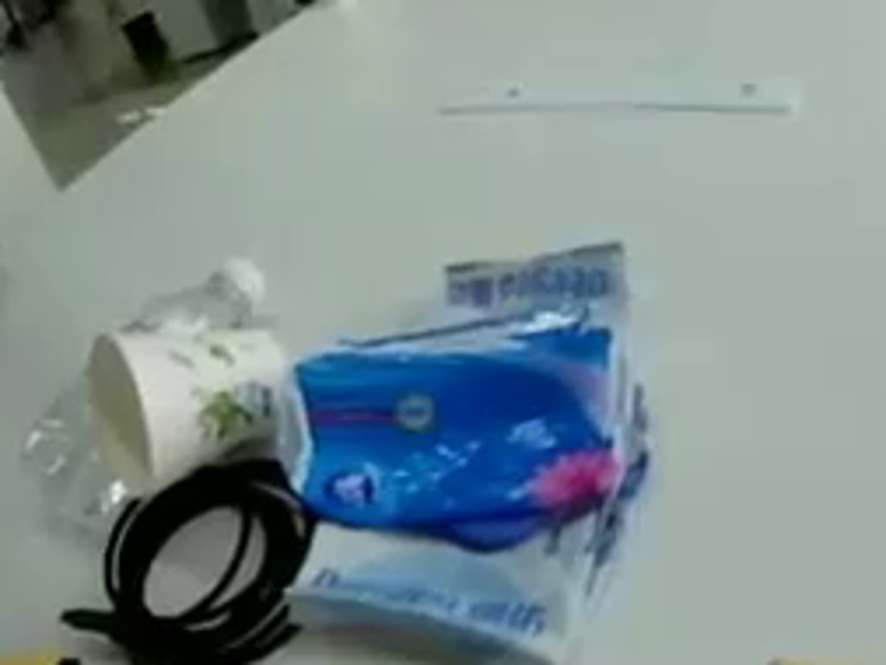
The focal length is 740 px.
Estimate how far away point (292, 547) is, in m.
0.30
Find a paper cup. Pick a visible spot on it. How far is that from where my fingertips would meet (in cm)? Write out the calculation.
Where the fingertips would meet: at (471, 652), depth ~ 12.8 cm
Paper cup: at (176, 397), depth ~ 30.1 cm
Ahead = object depth - fingertip depth = 30.1 - 12.8 = 17.3 cm
Right of the fingertips ~ -11.0 cm
Down from the fingertips ~ -3.6 cm
Straight-line distance = sqrt(ahead**2 + right**2 + down**2) = sqrt(17.3**2 + (-11.0)**2 + (-3.6)**2) = 20.8 cm
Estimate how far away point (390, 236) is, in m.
0.48
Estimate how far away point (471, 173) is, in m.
0.52
